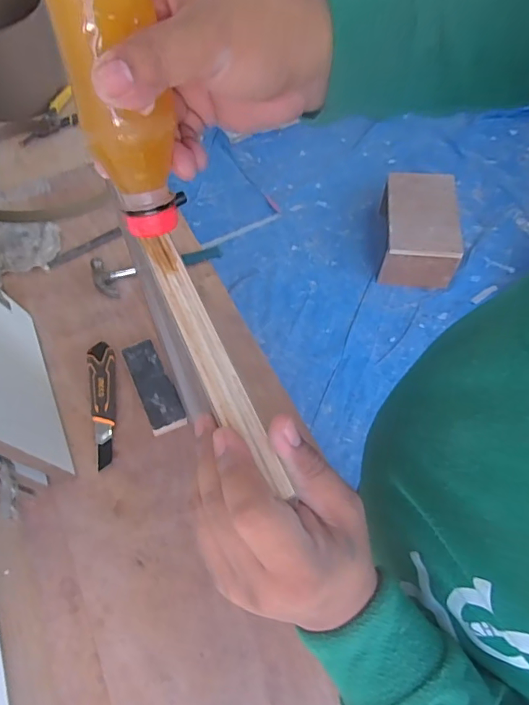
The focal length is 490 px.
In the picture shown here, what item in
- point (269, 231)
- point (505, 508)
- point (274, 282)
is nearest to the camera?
point (505, 508)

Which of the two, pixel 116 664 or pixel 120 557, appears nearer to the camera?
pixel 116 664

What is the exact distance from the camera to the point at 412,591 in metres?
0.305

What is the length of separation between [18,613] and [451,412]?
2.059 feet

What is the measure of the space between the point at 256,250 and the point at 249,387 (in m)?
1.167

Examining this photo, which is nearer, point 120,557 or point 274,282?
point 120,557

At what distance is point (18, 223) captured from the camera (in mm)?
1000

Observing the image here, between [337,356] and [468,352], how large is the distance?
1309 mm

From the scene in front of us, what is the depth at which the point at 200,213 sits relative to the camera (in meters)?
1.921

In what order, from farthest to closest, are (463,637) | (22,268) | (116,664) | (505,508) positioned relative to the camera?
1. (22,268)
2. (116,664)
3. (463,637)
4. (505,508)

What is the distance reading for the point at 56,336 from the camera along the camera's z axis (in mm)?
856

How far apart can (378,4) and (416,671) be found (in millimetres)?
347

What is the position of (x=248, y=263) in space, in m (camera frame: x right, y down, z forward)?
(-0.073, -0.316, 1.847)

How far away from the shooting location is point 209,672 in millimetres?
565

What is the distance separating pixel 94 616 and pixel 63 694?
3.65 inches

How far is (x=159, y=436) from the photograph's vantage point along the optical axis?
738 millimetres

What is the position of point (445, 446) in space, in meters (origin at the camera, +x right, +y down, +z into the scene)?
(0.101, 0.056, 0.287)

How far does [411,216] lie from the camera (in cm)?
167.3

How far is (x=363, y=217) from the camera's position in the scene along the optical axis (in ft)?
6.609

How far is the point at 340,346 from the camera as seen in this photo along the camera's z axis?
1622 millimetres

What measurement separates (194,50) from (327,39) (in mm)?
76

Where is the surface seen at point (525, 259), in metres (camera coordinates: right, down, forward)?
(0.884, -0.302, 1.837)
